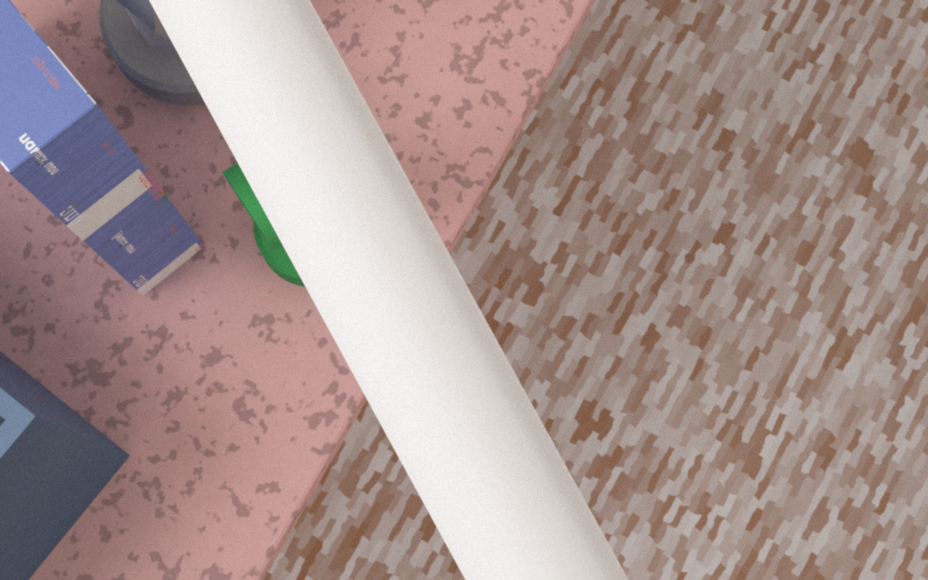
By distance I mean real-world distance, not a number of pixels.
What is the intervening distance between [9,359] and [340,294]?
621 mm

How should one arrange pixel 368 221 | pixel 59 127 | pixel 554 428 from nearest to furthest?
1. pixel 368 221
2. pixel 59 127
3. pixel 554 428

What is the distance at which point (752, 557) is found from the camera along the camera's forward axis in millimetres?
1641

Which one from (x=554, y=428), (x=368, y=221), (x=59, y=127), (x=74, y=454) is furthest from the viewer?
(x=554, y=428)

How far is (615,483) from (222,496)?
0.747 metres

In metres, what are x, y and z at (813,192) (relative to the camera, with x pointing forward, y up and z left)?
(1.720, 0.110, -0.395)

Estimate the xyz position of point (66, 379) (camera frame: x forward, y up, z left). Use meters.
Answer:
(1.002, -0.059, 0.262)

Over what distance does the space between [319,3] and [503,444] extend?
0.673 m

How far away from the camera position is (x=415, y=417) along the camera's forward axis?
1.434ft

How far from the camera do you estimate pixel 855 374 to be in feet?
5.509

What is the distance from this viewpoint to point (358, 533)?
1.647 m

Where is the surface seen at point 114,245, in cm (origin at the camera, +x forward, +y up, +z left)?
(89.8, 2.6, 20.6)

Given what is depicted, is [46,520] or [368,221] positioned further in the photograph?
[46,520]

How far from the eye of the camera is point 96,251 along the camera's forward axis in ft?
2.903

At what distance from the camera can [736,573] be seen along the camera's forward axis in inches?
64.45

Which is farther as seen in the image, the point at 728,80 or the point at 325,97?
the point at 728,80

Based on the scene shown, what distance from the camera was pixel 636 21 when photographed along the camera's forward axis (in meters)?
1.762

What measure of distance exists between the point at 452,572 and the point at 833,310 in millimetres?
511

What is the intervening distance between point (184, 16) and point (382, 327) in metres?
0.108

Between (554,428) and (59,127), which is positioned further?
(554,428)

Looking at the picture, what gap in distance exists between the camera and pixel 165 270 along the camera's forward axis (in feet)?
3.292

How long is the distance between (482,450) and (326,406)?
0.572 m

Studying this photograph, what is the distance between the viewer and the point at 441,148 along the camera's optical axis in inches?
40.64
